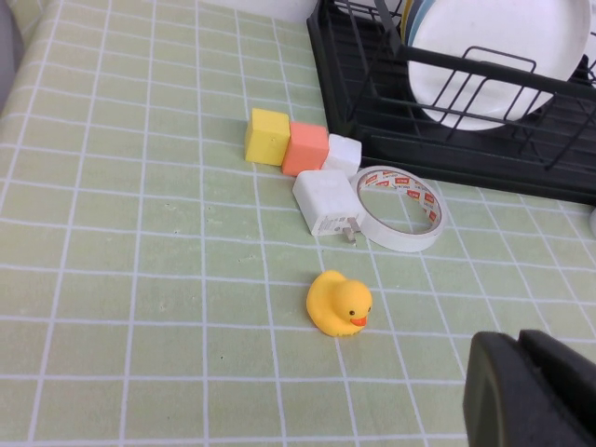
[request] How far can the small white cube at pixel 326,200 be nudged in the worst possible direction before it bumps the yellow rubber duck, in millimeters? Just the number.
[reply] 53
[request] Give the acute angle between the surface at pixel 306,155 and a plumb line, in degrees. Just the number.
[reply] 3
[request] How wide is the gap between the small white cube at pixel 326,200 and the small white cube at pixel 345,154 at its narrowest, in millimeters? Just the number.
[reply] 16
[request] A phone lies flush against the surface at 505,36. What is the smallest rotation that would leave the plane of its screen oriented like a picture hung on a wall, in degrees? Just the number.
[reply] 16
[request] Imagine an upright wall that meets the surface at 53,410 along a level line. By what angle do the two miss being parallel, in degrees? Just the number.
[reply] 90
